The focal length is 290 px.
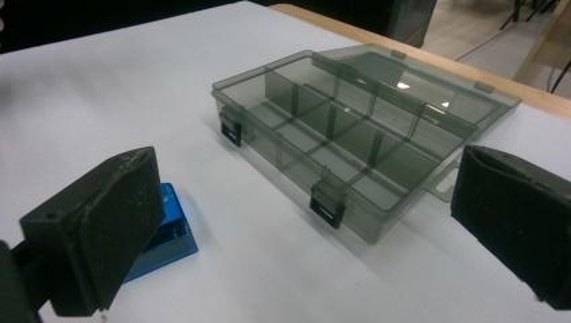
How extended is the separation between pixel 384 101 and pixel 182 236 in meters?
0.224

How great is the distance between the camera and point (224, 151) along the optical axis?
0.881ft

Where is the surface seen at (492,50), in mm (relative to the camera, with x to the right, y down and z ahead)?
(1611, -868, 2245)

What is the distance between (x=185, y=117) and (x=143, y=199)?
24.3 cm

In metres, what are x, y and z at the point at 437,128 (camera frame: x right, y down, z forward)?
(0.138, -0.031, 0.262)

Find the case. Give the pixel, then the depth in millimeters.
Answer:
[357,128], 246 millimeters

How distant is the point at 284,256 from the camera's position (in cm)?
19.5

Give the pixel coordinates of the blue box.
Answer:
[167,224]

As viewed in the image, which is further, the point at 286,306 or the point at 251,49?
the point at 251,49

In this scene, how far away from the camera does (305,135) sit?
0.938 ft

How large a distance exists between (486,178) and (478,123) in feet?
0.807

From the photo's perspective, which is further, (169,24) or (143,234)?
(169,24)

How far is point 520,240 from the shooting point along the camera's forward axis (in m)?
0.066

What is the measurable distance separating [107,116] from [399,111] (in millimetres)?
301

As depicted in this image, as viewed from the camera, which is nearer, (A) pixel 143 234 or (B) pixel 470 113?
(A) pixel 143 234

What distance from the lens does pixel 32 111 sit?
1.038ft

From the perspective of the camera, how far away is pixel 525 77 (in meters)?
1.297

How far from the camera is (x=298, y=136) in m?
0.285

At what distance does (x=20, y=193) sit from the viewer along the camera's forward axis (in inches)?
9.09
